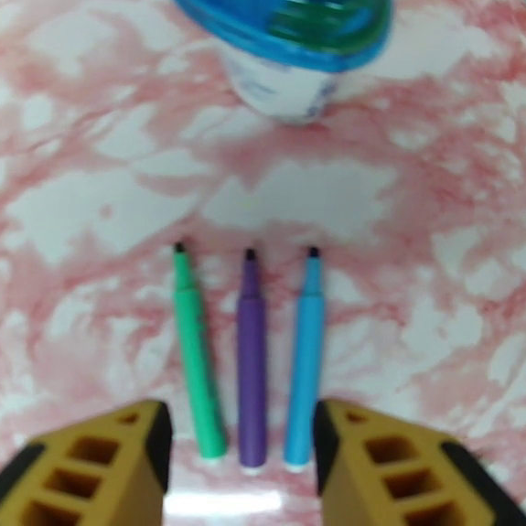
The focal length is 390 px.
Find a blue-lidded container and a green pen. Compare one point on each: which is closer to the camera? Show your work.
Blue-lidded container: at (294, 16), depth ~ 11.8 cm
Green pen: at (199, 353), depth ~ 18.7 cm
Comparison: 11.8 < 18.7
Answer: blue-lidded container
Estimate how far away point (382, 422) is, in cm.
7.1
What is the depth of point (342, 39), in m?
0.12
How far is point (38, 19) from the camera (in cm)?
24.9
